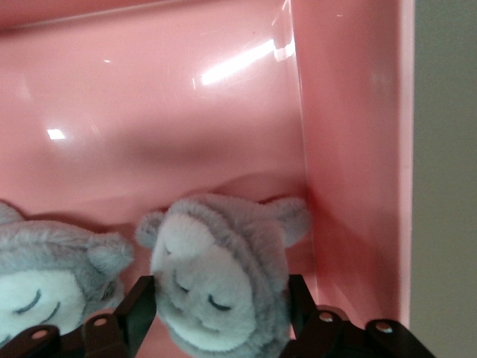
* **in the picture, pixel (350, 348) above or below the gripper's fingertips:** below
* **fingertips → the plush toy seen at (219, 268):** 35 millimeters
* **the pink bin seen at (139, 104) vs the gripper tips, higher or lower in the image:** higher
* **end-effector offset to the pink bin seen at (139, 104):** 49 millimeters to the left, then 103 millimeters up, then 22 millimeters forward
